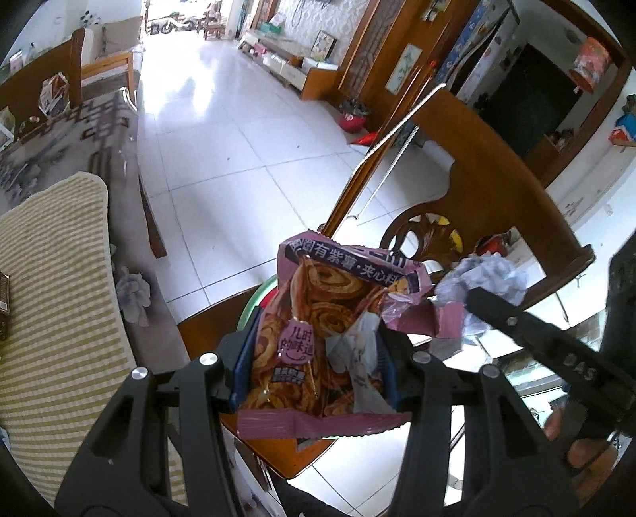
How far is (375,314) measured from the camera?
91mm

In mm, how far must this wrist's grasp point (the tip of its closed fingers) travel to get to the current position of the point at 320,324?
41

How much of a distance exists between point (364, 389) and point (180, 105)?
2228mm

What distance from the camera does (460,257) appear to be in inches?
14.40

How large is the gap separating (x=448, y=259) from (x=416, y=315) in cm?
31.9

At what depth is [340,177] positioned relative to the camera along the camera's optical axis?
1.56 metres

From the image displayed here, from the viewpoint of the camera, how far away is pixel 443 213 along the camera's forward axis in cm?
36.1

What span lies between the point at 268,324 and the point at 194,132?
68.94 inches

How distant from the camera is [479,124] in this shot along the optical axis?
0.27 meters

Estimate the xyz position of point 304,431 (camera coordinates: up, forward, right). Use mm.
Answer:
(-64, 69, -4)

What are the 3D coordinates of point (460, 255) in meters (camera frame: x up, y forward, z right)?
(-0.010, 0.365, 0.243)

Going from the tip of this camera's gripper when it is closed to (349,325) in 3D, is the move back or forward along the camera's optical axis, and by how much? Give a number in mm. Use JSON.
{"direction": "back", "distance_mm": 41}

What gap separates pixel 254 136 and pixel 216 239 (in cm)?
87.7

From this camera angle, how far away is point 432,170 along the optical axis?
205.6 centimetres

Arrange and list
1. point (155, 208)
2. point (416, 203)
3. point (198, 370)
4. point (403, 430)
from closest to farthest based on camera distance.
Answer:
point (198, 370), point (403, 430), point (155, 208), point (416, 203)

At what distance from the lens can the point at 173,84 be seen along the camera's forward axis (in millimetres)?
1715

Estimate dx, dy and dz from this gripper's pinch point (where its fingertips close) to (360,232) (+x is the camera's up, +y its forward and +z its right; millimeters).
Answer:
(133, 1231, 246)

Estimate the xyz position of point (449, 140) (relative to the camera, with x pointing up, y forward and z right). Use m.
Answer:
(0.164, 0.304, 0.201)

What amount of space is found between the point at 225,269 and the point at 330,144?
1.26m

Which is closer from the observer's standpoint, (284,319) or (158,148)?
(284,319)

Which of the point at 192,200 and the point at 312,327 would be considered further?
the point at 192,200

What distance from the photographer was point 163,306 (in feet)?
0.70

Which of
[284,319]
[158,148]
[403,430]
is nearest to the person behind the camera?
[284,319]

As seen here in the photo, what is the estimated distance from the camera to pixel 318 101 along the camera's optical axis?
2.13 meters

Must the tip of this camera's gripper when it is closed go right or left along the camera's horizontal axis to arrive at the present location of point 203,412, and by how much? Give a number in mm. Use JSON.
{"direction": "left", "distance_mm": 31}

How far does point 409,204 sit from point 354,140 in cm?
70.1

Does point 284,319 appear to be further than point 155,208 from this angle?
No
